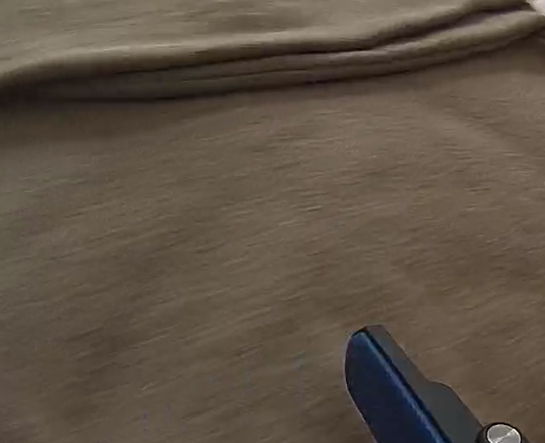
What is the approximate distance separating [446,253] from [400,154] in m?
0.045

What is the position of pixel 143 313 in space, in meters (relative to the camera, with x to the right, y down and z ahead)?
(-0.038, 0.028, 0.145)

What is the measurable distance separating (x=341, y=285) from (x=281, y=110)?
0.254ft

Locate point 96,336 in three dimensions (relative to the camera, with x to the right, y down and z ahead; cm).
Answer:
(-5.0, 3.4, 13.8)

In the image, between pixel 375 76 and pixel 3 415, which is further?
pixel 375 76

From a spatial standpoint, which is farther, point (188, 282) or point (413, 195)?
point (413, 195)

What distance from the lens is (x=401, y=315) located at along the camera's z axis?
0.161m

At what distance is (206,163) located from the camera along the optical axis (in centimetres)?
18.0

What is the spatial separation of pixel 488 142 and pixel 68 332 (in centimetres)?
18.6

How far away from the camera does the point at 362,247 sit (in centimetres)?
17.2

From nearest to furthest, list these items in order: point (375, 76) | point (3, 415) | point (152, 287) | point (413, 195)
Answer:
point (3, 415) < point (152, 287) < point (413, 195) < point (375, 76)

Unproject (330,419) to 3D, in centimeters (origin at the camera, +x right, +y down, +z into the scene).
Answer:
(1.9, 5.7, 13.9)

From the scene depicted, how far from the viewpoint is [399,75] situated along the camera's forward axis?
227mm

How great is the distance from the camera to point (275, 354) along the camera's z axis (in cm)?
14.6

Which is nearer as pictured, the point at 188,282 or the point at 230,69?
the point at 188,282

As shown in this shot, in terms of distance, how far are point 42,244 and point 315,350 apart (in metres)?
0.092

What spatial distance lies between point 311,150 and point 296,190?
21 mm

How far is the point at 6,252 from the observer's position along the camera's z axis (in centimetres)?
14.5

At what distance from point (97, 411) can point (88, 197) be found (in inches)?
2.87

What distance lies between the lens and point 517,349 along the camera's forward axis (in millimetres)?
161

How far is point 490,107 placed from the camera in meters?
0.225

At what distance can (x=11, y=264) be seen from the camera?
144mm

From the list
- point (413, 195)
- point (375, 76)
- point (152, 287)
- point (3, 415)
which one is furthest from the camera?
point (375, 76)
